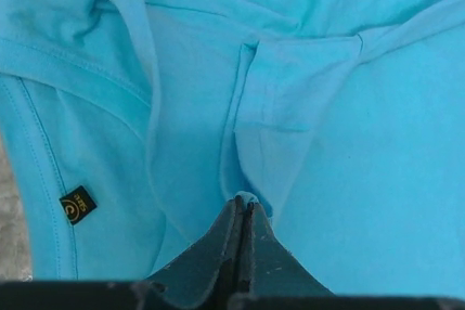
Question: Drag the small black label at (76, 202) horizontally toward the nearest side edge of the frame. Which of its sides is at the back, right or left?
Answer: right

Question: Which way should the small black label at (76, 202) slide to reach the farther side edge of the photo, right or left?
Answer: right

